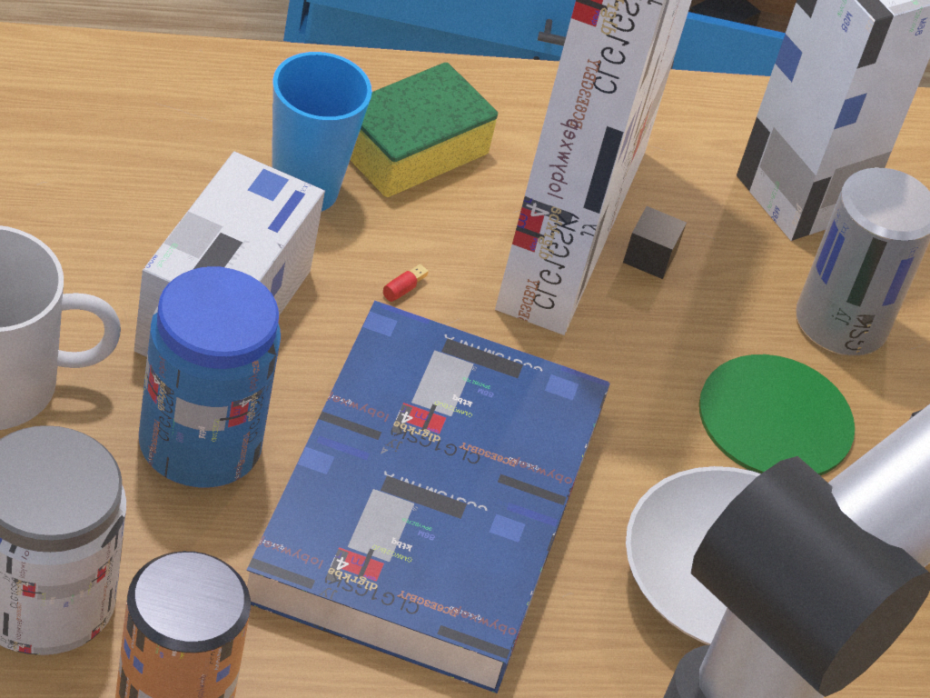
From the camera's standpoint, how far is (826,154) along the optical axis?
1719 mm

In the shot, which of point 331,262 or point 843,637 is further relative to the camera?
point 331,262

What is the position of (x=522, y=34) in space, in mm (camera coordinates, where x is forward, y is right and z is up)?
(3026, 69, 376)

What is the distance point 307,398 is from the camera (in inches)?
63.42

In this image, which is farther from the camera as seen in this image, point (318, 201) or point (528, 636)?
point (318, 201)

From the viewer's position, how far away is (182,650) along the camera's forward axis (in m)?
1.33

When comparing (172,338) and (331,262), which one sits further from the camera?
(331,262)

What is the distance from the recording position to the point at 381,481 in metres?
1.53

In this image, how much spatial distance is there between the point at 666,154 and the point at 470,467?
0.37 metres

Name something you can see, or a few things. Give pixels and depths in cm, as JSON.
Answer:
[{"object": "plug", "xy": [404, 283], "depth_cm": 167.5}, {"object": "mug", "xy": [40, 335], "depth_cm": 150.9}]

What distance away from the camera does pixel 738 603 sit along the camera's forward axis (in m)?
1.09

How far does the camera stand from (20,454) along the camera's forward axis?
1.40 meters

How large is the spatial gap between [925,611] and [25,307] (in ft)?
1.95

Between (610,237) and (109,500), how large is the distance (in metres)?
0.50

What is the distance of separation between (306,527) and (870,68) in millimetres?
494

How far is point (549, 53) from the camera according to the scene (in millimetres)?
3041

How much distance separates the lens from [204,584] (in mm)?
1352

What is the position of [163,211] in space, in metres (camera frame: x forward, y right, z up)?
(1.699, -0.203, 0.093)
